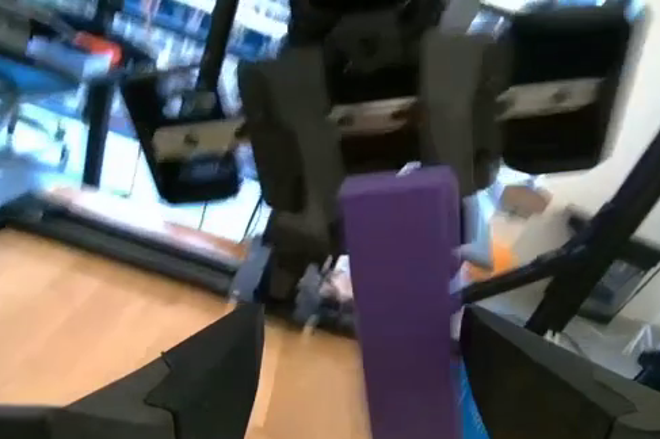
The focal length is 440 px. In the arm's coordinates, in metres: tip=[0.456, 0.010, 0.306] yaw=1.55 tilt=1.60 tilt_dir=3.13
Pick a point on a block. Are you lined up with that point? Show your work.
Block: pixel (404, 312)
Going straight down, the gripper lands at: (364, 324)
Gap right in the picture ≈ 0.007 m
Gap up in the picture ≈ -0.003 m
Picture right, in the arm's axes = (cos(yaw), sin(yaw)) = (cos(1.55), sin(1.55)) = (0.021, 1.000)
Picture up, in the arm's axes = (-sin(yaw), cos(yaw)) = (-1.000, 0.021)
Move = gap right × picture right + gap up × picture up = 0.007 × (0.021, 1.000) + (-0.003) × (-1.000, 0.021) = (0.003, 0.007) m
Target = tip + move = (0.456, 0.010) + (0.003, 0.007) = (0.459, 0.017) m
Length of the move = √(0.003² + 0.007²) = 0.008 m
Lined up (within 0.02 m)? 0.008 < 0.02, so yes
